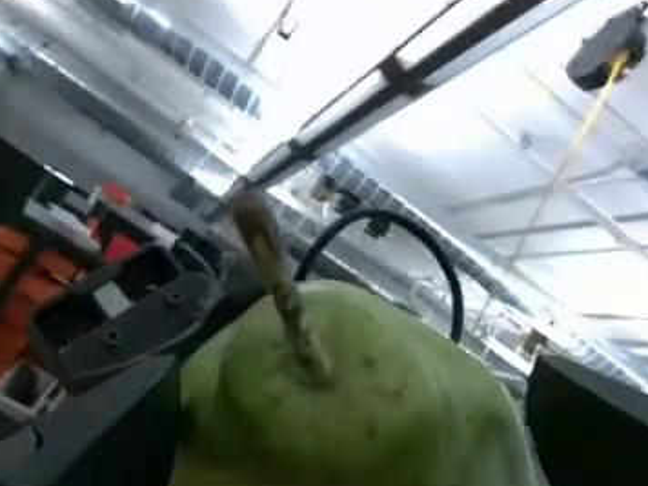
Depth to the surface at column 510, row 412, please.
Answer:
Roughly 98 mm.
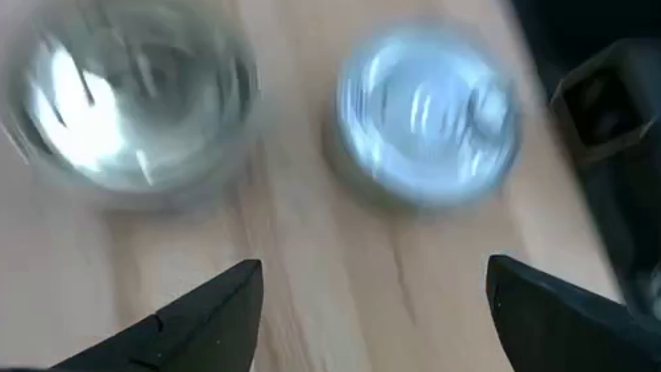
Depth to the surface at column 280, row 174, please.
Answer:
Roughly 205 mm.
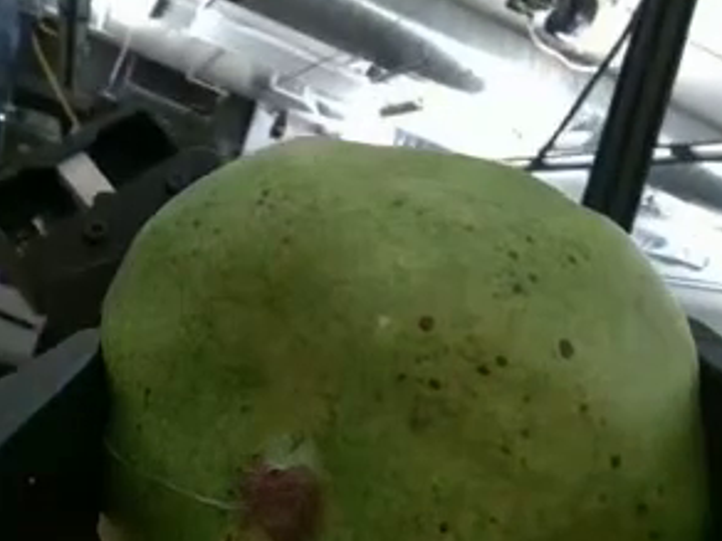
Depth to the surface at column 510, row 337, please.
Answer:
Roughly 83 mm.
